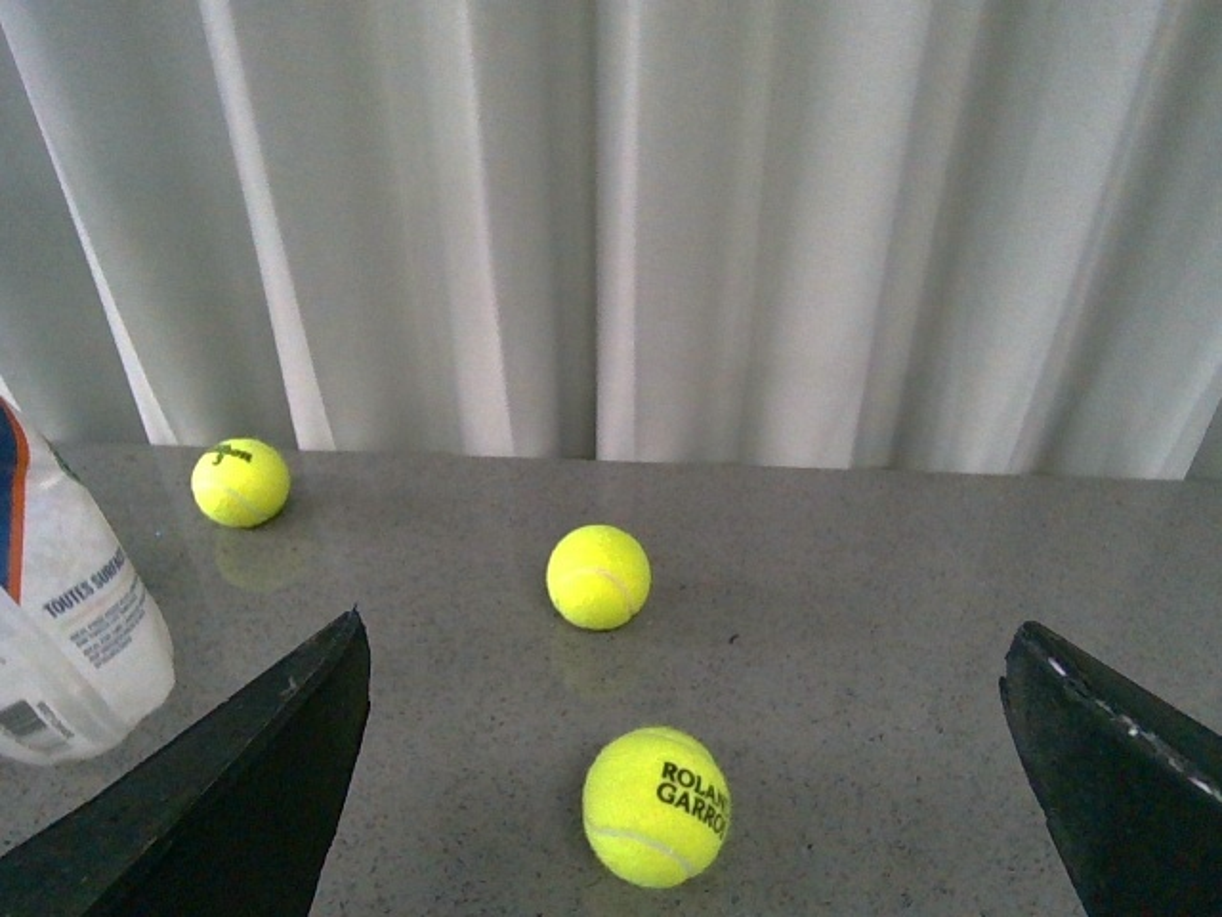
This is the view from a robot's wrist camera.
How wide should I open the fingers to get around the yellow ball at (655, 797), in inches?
2.6
